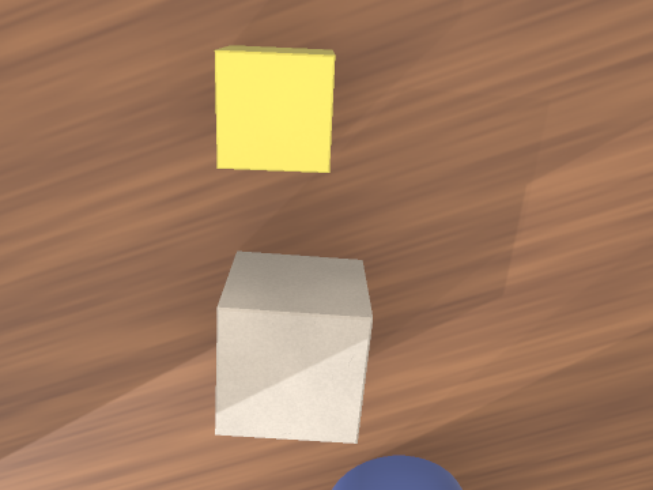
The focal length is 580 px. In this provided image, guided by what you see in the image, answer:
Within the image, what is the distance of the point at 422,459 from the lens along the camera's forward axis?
0.21m

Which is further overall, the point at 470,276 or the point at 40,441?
the point at 40,441

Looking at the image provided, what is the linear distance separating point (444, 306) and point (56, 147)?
0.422ft

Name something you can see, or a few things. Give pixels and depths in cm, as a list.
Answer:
- cube (293, 347): 15.0 cm

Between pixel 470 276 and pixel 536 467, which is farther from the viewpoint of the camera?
pixel 536 467

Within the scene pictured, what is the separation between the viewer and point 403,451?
21.1 centimetres

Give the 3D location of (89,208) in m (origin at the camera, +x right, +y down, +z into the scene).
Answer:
(-0.072, -0.011, 0.177)

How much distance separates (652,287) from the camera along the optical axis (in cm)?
18.9

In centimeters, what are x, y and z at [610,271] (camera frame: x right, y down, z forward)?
(9.0, 0.8, 18.7)

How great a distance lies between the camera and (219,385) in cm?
15.4

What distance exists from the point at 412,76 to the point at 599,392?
0.13m

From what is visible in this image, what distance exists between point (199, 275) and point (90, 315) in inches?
1.54

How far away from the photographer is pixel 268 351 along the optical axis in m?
0.15

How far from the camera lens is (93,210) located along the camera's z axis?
0.18 meters

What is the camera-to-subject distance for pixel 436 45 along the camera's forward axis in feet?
0.53

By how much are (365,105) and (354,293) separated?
0.176 feet

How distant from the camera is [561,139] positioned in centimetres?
17.2
